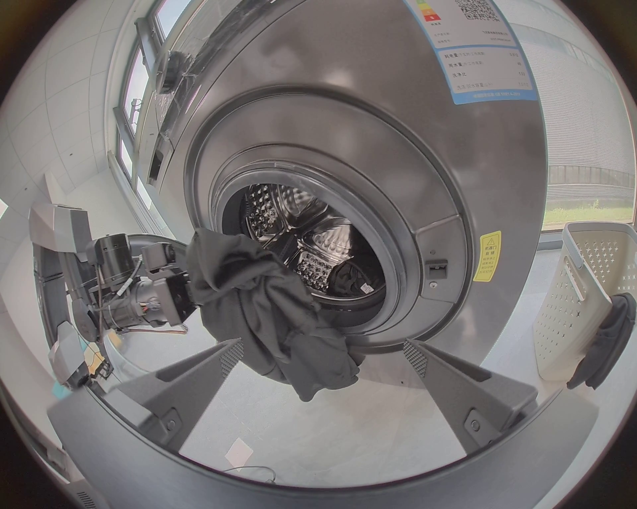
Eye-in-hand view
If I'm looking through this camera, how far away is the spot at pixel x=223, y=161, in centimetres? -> 18 cm
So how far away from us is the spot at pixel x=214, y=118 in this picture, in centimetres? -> 14 cm
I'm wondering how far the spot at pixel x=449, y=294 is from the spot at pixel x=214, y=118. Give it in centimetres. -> 31 cm
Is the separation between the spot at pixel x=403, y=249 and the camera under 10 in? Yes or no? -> Yes
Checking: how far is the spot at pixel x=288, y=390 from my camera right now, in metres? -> 0.52 m
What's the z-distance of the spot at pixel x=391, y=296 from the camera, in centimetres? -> 20 cm
